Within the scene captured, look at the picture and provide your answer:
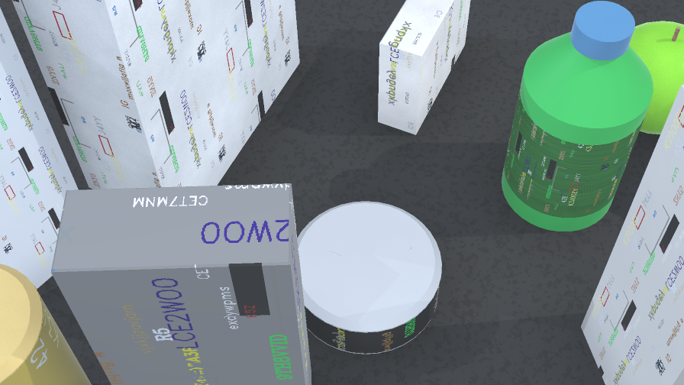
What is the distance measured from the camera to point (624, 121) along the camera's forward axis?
478mm

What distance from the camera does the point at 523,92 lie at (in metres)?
0.502

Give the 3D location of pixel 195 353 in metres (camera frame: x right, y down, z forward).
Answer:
(-0.064, 0.070, 0.398)

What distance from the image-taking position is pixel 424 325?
1.675 feet

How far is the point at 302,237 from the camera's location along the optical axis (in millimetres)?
516

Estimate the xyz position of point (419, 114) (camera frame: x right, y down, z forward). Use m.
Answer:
(0.050, -0.050, 0.592)

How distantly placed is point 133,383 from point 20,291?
6.7cm

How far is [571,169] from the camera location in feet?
1.665

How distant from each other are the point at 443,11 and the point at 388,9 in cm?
11.6

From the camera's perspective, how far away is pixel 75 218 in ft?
1.159

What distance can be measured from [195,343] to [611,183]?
0.268 meters

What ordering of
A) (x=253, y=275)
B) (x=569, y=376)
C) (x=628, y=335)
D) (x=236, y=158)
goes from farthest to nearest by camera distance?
(x=236, y=158), (x=569, y=376), (x=628, y=335), (x=253, y=275)

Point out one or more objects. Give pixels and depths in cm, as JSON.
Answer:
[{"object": "box", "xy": [186, 283], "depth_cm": 35.0}, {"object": "can", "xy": [368, 276], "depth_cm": 50.0}, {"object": "bottle", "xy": [576, 121], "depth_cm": 47.8}]

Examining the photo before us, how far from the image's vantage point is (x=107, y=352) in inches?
15.57

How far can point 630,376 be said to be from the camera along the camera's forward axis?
1.512ft

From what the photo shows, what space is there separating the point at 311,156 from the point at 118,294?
25.7 cm

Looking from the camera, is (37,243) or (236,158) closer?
(37,243)

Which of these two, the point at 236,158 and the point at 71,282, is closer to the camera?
the point at 71,282
